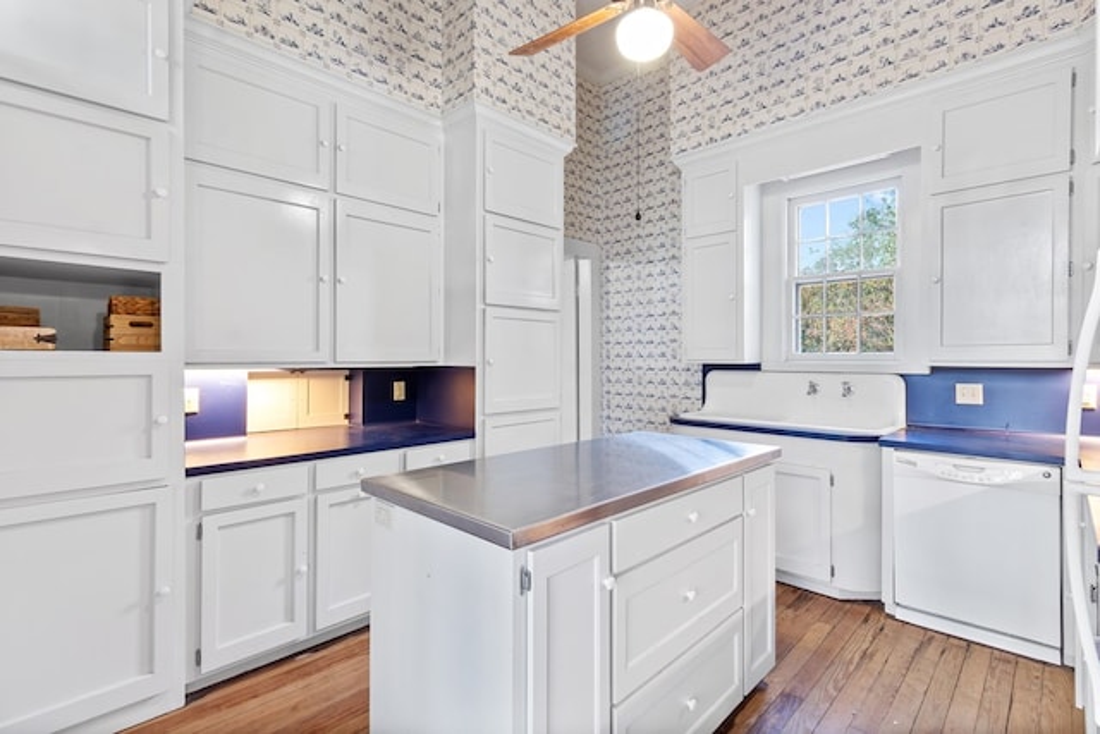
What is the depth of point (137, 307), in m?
2.053
